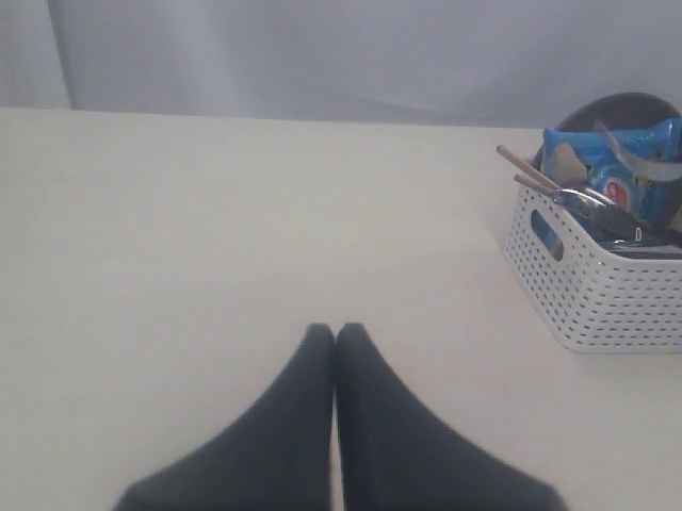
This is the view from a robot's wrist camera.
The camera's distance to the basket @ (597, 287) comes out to 12.8 in.
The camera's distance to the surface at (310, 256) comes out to 17.1 in.
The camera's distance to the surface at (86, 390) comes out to 12.1 in.
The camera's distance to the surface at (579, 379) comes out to 14.0 in.
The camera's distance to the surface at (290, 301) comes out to 15.2 in.
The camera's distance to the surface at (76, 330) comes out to 13.5 in.
